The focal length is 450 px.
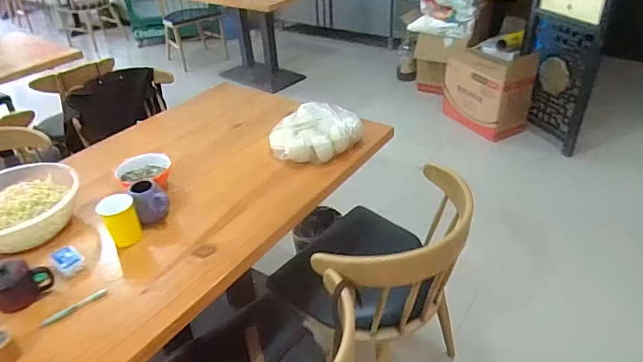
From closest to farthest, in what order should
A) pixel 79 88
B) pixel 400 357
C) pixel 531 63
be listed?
pixel 400 357, pixel 79 88, pixel 531 63

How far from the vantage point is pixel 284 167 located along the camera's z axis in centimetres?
132.1

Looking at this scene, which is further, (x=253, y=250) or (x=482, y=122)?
(x=482, y=122)

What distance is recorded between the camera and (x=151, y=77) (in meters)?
2.125

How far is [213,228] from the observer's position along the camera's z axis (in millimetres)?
1138

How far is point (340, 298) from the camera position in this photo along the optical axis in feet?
3.196

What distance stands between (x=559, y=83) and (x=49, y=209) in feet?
8.263

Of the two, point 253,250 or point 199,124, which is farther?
point 199,124

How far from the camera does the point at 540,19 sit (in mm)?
2506

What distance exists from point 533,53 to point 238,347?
2.283 metres

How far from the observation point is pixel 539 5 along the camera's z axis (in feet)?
8.161

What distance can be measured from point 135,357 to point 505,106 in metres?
2.398

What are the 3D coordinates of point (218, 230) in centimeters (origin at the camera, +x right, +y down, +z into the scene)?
(-25.8, 12.5, 113.4)

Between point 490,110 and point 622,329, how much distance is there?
57.47 inches

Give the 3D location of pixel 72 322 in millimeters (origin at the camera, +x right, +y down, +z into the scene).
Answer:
(-512, 291, 931)

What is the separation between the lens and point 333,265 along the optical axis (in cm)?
109.4

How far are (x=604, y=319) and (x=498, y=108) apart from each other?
4.467 ft

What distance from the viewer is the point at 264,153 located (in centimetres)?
142.2

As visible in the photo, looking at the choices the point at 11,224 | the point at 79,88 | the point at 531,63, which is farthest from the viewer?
the point at 531,63

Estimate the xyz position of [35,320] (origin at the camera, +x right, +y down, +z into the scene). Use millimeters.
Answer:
(-591, 290, 935)

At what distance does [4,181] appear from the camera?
1.185 metres

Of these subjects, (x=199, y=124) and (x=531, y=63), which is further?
(x=531, y=63)

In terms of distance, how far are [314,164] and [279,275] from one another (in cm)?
38.4
